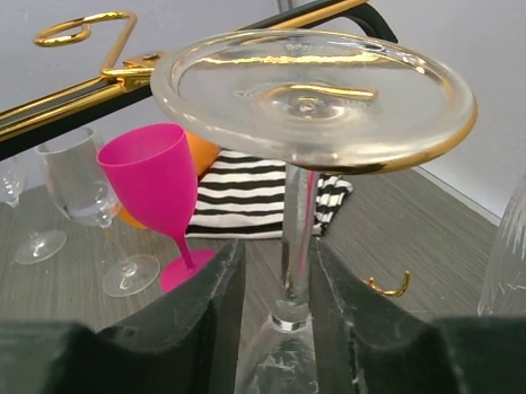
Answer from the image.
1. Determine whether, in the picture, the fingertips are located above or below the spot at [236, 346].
In the picture, the fingertips are above the spot at [236, 346].
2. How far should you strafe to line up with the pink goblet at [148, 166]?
Just about 4.5 inches left.
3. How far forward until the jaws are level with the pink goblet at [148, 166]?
7.2 inches along the approach axis.
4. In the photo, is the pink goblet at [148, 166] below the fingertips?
No.
